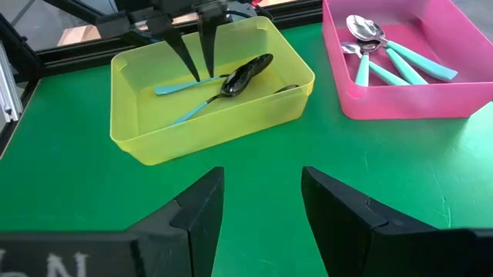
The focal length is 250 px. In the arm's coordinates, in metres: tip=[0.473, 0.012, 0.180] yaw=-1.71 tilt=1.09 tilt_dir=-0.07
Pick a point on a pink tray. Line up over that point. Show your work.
Pink tray: at (407, 100)
Spot straight below the gripper: (279, 275)
Offset right in the picture ≈ 0.173 m
Offset up in the picture ≈ 0.174 m
Picture right, in the arm's axes = (cos(yaw), sin(yaw)) = (cos(-1.71), sin(-1.71)) = (-0.139, -0.990)
Picture up, in the arm's axes = (-sin(yaw), cos(yaw)) = (0.990, -0.139)
Move = offset right × picture right + offset up × picture up = 0.173 × (-0.139, -0.990) + 0.174 × (0.990, -0.139) = (0.148, -0.195) m
Target = tip + move = (0.473, 0.012) + (0.148, -0.195) = (0.621, -0.183) m
Length of the move = √(0.148² + (-0.195)²) = 0.245 m
Lined up before moving (within 0.02 m)? 0.245 ≥ 0.02, so no
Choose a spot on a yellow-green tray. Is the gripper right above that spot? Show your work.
Yellow-green tray: at (132, 122)
Spot straight below the gripper: (279, 275)
Offset right in the picture ≈ -0.188 m
Offset up in the picture ≈ 0.190 m
Picture right, in the arm's axes = (cos(yaw), sin(yaw)) = (cos(-1.71), sin(-1.71)) = (-0.139, -0.990)
Picture up, in the arm's axes = (-sin(yaw), cos(yaw)) = (0.990, -0.139)
Move = offset right × picture right + offset up × picture up = -0.188 × (-0.139, -0.990) + 0.190 × (0.990, -0.139) = (0.214, 0.160) m
Target = tip + move = (0.473, 0.012) + (0.214, 0.160) = (0.687, 0.172) m
Length of the move = √(0.214² + 0.160²) = 0.267 m
Lined up (within 0.02 m)? 0.267 ≥ 0.02, so no
